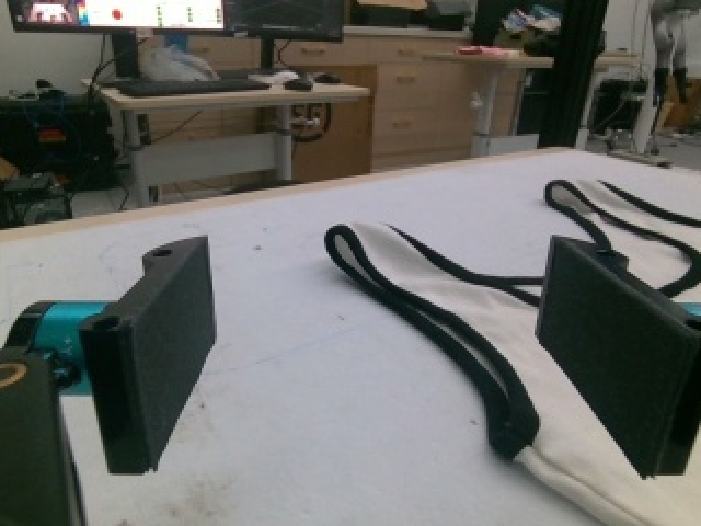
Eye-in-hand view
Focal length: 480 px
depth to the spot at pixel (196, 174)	68.5 inches
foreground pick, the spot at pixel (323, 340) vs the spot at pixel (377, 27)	The spot at pixel (323, 340)
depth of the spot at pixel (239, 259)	12.0 inches
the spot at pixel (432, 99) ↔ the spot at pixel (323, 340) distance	103.4 inches
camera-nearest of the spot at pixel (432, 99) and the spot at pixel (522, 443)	The spot at pixel (522, 443)
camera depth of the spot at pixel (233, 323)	9.4 inches
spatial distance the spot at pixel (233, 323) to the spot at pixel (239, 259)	2.9 inches
